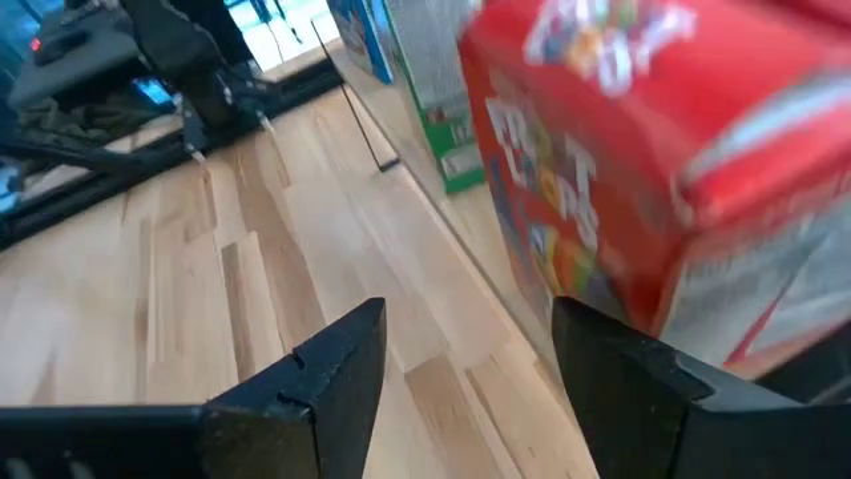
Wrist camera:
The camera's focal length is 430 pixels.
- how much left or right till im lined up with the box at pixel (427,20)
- left: 13 millimetres
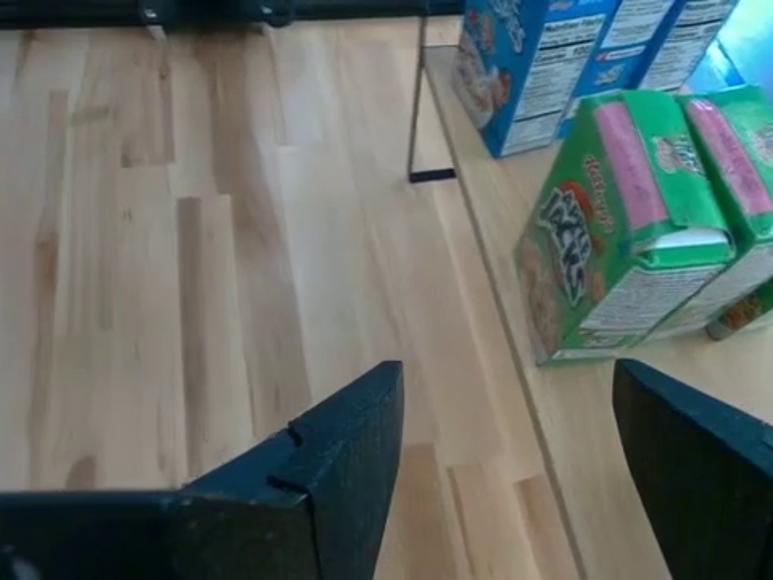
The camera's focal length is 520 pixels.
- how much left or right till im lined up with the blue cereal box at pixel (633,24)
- right: 79 millimetres
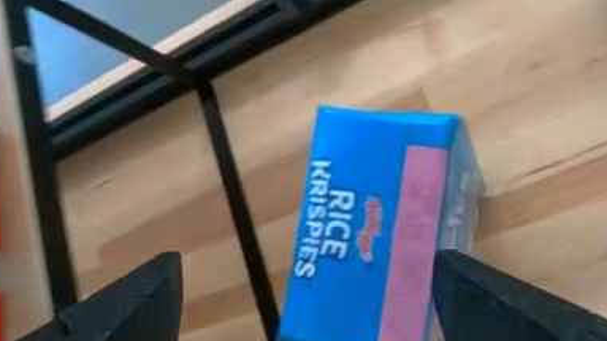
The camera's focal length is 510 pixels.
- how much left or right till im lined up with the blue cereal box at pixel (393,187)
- right: 24 millimetres
